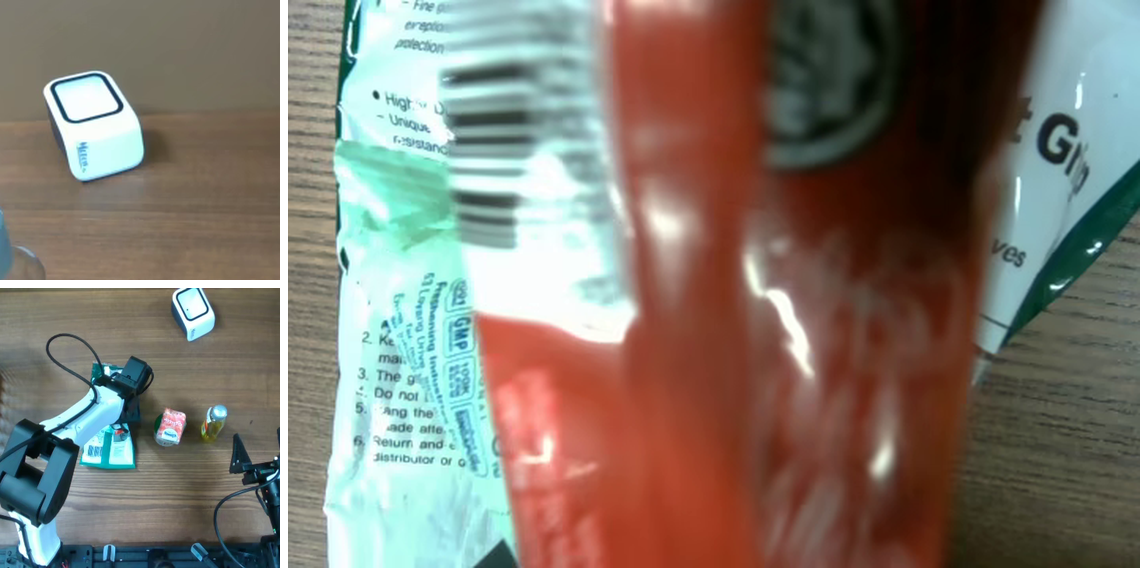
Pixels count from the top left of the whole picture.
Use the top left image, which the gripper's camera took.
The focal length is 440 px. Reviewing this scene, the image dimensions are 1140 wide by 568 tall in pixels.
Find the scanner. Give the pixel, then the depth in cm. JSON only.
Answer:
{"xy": [94, 126], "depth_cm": 48.1}

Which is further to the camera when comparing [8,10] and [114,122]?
[8,10]

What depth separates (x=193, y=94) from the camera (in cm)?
62.1

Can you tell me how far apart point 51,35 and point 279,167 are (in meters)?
0.34

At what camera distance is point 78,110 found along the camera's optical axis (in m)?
0.50

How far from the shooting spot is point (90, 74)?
54.8 centimetres

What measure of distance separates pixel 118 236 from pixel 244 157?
19.0 cm

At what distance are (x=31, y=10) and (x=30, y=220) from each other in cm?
29.9

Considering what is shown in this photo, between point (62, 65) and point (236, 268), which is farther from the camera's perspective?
point (62, 65)

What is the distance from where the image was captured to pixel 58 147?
1.882 feet

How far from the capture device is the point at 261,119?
1.947ft

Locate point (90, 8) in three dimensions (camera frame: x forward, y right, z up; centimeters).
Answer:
(57.3, -6.7, 17.5)

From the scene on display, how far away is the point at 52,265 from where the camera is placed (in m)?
0.37

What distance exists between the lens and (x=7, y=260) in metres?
0.17

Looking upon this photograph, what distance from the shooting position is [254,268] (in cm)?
35.8

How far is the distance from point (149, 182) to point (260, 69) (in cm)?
23.6

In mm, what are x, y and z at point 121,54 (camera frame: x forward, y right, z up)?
(600, -27, 118)
